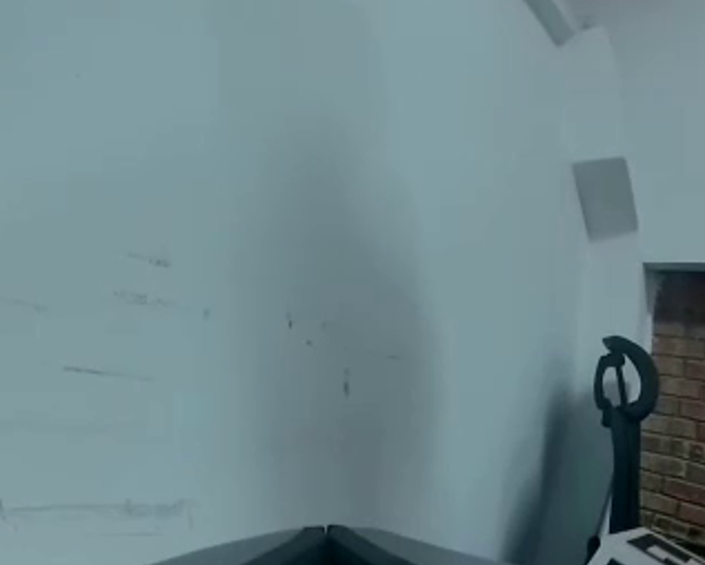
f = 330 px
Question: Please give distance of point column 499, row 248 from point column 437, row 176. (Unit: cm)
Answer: around 18.4cm

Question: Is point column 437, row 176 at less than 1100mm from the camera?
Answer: yes

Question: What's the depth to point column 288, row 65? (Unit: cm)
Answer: around 33.8cm

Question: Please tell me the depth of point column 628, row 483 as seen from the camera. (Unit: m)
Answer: around 0.412m

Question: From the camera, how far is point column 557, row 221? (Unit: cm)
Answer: around 77.1cm

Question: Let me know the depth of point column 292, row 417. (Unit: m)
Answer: around 0.301m

